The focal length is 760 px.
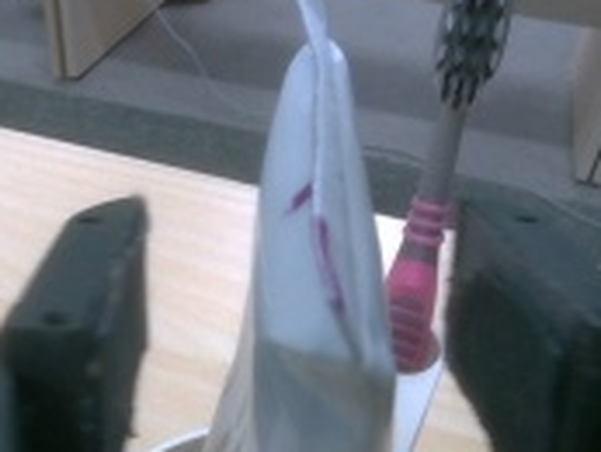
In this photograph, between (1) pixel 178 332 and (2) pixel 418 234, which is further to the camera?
(1) pixel 178 332

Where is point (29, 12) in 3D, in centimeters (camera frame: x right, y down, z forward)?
(-76.1, -59.9, 204.2)

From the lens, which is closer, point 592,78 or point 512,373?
point 512,373

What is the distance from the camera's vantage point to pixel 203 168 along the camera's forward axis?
1.529 m

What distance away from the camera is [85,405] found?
71mm

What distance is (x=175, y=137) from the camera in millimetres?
1606

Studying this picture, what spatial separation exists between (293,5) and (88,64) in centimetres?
70.3

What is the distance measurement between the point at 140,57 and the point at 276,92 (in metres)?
0.375

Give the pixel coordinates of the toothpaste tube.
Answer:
(297,345)

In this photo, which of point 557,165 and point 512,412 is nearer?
point 512,412

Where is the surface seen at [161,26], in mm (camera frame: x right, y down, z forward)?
(-382, -546, 2027)

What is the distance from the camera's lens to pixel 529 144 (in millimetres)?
1740

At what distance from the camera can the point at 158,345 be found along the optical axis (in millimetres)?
300

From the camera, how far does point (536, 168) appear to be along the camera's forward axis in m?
1.666

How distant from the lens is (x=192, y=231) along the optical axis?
35.9 cm

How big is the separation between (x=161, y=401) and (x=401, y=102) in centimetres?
162.4

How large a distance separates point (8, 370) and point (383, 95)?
1.824 meters

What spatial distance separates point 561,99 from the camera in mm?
1920
